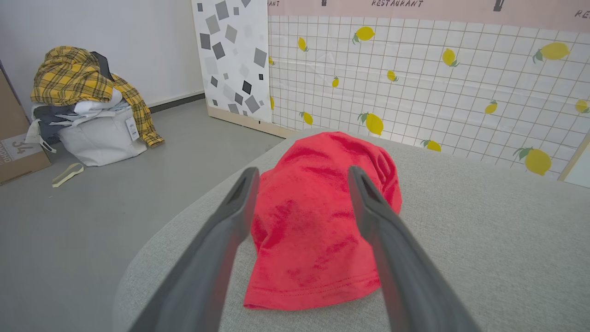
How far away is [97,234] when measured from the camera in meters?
0.78

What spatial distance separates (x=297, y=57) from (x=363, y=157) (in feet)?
3.09

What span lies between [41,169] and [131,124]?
1.789ft

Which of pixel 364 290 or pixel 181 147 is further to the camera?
pixel 181 147

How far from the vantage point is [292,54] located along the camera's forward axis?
42.96 inches

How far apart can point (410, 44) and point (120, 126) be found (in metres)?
1.38

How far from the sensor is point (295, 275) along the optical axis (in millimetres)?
222

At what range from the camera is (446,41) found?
0.77 metres

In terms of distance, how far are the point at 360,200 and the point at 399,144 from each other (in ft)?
1.54

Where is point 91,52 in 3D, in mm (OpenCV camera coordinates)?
(-939, -485, 1006)

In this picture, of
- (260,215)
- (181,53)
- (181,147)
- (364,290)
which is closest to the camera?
(364,290)

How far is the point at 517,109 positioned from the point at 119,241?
4.747ft

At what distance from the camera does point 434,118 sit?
0.89 meters

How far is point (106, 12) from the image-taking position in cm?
130.6

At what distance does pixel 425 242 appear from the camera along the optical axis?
0.26 m

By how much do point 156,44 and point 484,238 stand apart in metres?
2.02

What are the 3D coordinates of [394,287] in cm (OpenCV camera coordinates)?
(2.8, 3.7, 6.1)

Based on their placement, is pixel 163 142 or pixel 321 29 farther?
pixel 163 142

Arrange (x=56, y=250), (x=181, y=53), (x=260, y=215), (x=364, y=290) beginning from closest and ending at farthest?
(x=364, y=290) < (x=260, y=215) < (x=56, y=250) < (x=181, y=53)

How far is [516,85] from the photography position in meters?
0.71

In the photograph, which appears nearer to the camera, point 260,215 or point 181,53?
point 260,215

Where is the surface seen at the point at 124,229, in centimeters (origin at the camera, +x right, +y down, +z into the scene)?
(-61.4, 26.6, 79.5)

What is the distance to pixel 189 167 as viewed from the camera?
1.12 meters
